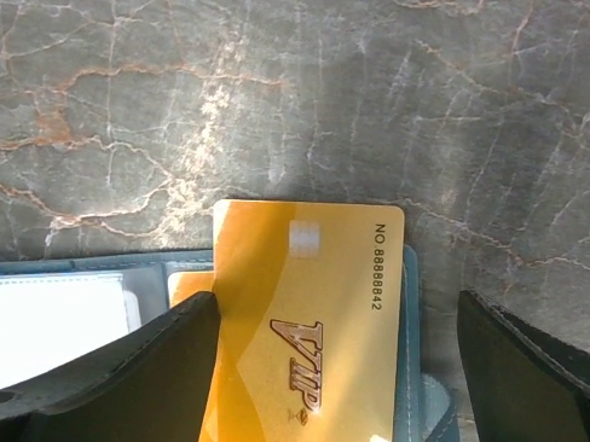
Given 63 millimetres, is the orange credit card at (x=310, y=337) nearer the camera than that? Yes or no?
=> No
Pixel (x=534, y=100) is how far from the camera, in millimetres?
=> 135 millimetres
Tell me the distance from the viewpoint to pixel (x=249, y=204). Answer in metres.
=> 0.149 metres
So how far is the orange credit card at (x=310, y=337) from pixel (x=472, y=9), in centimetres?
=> 9.9 centimetres
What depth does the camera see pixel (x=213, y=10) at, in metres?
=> 0.143 metres
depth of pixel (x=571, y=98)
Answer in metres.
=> 0.133 metres
